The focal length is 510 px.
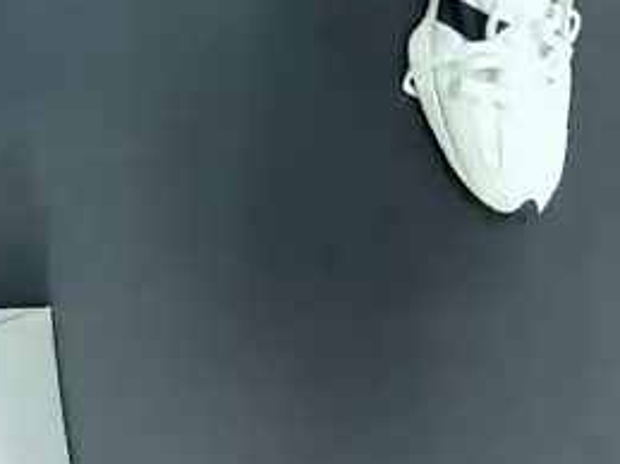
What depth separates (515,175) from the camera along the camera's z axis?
12.66 inches

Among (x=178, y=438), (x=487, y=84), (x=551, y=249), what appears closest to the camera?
(x=487, y=84)

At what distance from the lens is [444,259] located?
0.370m

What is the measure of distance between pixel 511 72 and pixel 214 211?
223 millimetres

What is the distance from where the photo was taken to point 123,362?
33.6cm

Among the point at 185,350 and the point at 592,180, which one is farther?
the point at 592,180

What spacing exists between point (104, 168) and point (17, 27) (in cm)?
14.7

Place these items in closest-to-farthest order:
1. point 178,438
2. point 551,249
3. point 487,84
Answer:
point 487,84 → point 178,438 → point 551,249

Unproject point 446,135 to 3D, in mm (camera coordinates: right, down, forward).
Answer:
(96, -70, 343)

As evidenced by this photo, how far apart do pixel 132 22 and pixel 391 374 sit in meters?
0.327

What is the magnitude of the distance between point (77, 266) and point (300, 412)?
0.639 ft

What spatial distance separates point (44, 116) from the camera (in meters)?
0.333

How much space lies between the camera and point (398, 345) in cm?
36.4

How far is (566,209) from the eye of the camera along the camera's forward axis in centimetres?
38.7

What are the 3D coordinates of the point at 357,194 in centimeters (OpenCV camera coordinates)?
(3.4, -2.7, 36.2)

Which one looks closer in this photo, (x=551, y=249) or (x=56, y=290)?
(x=56, y=290)

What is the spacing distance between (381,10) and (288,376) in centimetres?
28.9

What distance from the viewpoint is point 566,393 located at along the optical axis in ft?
1.264

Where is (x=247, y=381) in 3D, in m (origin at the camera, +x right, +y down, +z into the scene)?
(-0.044, 0.107, 0.348)

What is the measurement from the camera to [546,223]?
1.259ft

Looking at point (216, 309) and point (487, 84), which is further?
point (216, 309)

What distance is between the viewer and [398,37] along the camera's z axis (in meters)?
0.370
